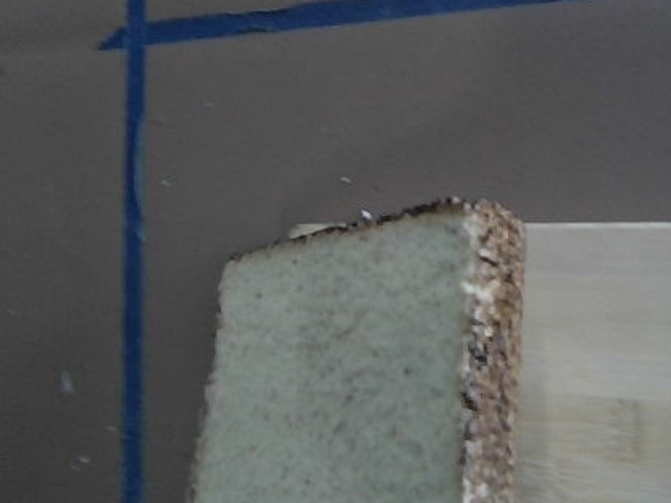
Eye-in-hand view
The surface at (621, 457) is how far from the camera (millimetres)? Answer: 231 mm.
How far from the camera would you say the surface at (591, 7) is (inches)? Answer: 9.8 in.
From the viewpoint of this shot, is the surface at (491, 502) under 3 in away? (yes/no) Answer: No.
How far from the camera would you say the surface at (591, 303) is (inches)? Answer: 9.3 in.
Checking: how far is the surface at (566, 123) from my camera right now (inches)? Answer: 9.9 in.
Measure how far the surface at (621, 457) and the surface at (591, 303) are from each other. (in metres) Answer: 0.048 m.
